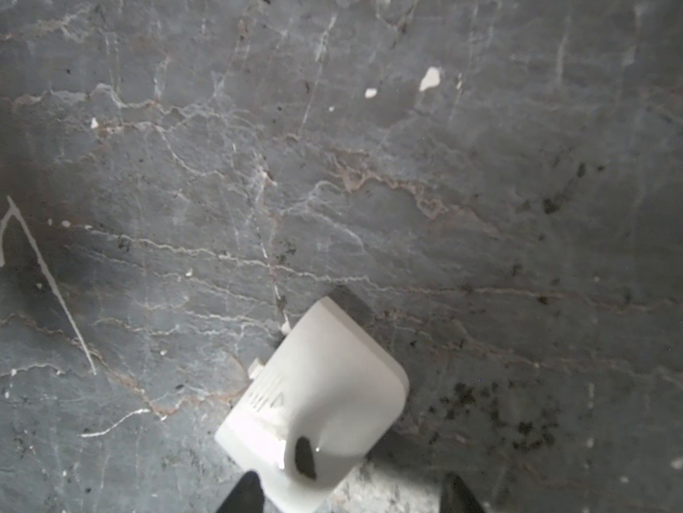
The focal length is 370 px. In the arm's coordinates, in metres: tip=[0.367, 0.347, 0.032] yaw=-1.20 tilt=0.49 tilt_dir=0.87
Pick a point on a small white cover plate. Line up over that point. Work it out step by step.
Small white cover plate: pixel (314, 403)
Going straight down, the gripper lands at: (355, 471)
Offset right in the image: about -0.010 m
Offset up in the image: about 0.018 m
Image right, in the arm's axes = (cos(yaw), sin(yaw)) = (cos(-1.20), sin(-1.20)) = (0.362, -0.932)
Image up, in the arm's axes = (-sin(yaw), cos(yaw)) = (0.932, 0.362)
Move = offset right * image right + offset up * image up = -0.010 * (0.362, -0.932) + 0.018 * (0.932, 0.362) = (0.013, 0.016) m
New position = tip + move = (0.367, 0.347) + (0.013, 0.016) = (0.380, 0.363) m
Distance to move = sqrt(0.013^2 + 0.016^2) = 0.021 m
Lined up before moving (within 0.02 m)? 0.021 >= 0.02, so no
